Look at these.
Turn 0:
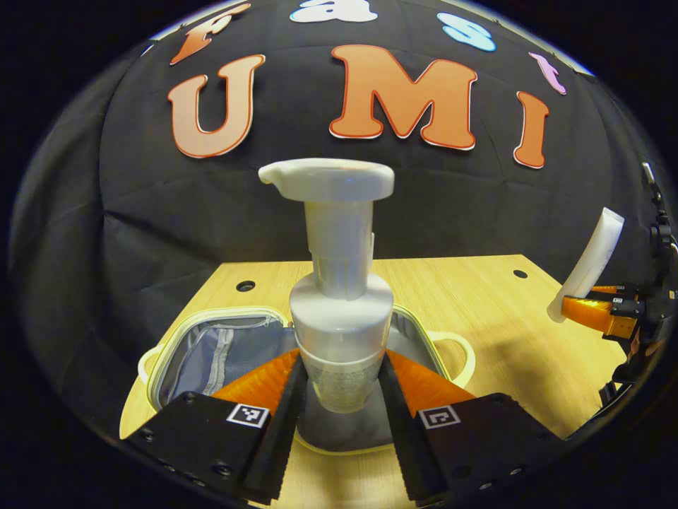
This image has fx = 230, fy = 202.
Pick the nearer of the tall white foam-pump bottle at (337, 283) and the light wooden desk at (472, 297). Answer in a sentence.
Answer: Pretty sure it's the tall white foam-pump bottle.
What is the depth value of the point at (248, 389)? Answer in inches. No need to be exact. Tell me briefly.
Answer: 3 inches from the camera.
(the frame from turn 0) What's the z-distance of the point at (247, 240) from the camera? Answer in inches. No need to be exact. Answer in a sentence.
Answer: The depth is 25 inches.
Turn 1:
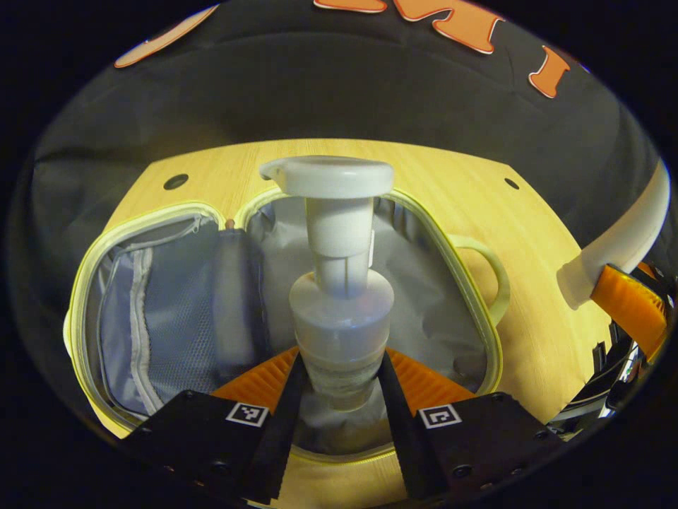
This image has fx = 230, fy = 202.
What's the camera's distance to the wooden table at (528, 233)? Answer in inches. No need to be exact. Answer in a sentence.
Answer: It's about 14 inches away.
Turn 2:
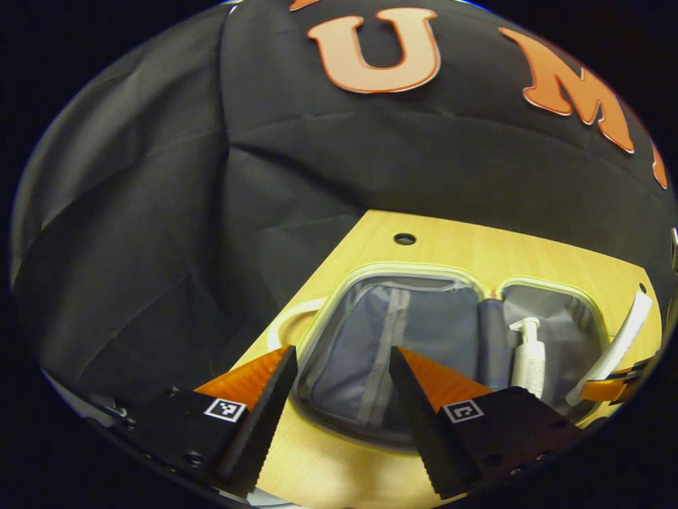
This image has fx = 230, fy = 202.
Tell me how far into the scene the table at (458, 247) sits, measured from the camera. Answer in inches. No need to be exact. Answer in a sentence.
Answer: It's about 16 inches away.
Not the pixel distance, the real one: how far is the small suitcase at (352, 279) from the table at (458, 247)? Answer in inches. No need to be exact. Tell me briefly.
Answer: About 11 inches.
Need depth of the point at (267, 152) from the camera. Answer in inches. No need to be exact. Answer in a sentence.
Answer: The depth is 21 inches.
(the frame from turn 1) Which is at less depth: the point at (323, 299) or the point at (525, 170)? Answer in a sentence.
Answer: That would be the point at (323, 299).
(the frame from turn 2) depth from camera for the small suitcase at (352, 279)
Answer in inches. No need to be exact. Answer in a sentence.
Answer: It's roughly 10 inches from the lens.
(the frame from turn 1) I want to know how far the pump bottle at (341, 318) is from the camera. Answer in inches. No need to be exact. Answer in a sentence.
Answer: It's 3 inches away.
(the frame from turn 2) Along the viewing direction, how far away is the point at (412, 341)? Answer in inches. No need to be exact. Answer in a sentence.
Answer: It's roughly 8 inches from the lens.
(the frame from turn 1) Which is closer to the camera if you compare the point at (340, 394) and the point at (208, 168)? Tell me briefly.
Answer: Going with the point at (340, 394).
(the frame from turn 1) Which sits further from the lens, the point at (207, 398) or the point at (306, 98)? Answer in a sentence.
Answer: It would be the point at (306, 98).
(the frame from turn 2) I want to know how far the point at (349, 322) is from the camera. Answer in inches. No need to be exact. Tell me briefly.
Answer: Roughly 9 inches from the viewpoint.
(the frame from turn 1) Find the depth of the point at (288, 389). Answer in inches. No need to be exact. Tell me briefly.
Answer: About 4 inches from the camera.
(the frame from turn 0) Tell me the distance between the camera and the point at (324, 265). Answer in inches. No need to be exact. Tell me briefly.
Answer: Roughly 3 inches from the viewpoint.
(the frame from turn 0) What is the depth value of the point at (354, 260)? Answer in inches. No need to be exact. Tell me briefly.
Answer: 3 inches or so.
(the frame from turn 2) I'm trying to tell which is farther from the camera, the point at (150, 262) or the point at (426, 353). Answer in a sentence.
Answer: The point at (150, 262) is more distant.
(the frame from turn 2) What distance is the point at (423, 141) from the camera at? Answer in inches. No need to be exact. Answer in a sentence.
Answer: That's 15 inches.
